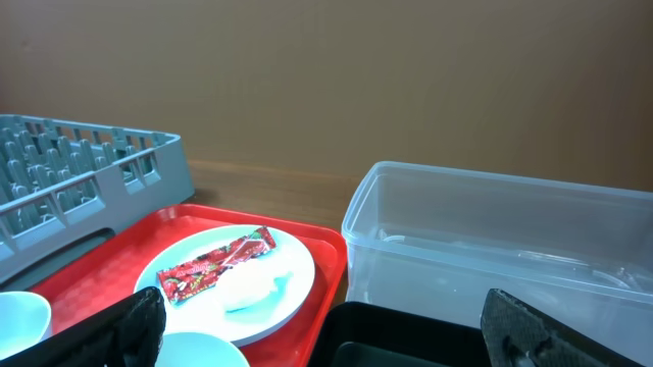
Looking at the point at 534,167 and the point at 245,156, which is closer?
the point at 534,167

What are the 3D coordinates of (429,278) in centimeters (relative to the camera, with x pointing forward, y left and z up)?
(27.3, -8.7, -8.0)

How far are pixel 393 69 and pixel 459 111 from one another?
0.130 metres

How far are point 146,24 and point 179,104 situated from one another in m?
0.155

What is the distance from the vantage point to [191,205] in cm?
49.7

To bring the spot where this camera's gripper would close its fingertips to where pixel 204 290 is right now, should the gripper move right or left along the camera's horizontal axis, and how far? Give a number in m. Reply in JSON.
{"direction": "left", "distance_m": 0.127}

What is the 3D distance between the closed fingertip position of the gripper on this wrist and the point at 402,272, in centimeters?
20.3

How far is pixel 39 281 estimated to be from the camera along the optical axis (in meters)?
0.356

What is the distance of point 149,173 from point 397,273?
1.275 ft

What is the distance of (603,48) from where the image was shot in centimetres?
46.0

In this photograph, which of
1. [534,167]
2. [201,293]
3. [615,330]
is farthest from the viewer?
[534,167]

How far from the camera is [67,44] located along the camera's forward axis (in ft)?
2.268

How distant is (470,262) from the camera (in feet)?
0.836

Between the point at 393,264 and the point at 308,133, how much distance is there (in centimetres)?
40.0

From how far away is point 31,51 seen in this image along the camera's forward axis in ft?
2.381

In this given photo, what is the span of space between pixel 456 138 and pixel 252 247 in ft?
1.269

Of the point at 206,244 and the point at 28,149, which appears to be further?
the point at 28,149

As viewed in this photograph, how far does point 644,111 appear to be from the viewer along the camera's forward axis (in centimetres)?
47.8

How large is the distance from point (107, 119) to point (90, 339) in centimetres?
83.7

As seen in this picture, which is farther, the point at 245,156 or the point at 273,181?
the point at 245,156

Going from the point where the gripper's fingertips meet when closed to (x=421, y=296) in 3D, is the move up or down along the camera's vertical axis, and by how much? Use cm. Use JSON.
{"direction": "down", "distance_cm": 6.4}

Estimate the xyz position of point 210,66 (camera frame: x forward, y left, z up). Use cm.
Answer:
(62.8, 21.4, 22.1)

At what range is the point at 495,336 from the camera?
88 mm

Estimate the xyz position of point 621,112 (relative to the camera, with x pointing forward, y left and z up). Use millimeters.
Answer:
(486, -442, 104)

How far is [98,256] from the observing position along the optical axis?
15.70 inches

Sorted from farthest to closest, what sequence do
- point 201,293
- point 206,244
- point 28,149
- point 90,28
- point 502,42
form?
point 90,28 → point 28,149 → point 502,42 → point 206,244 → point 201,293

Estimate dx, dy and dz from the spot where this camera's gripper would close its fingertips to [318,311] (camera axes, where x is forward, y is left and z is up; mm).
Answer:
(229, 4, -91)
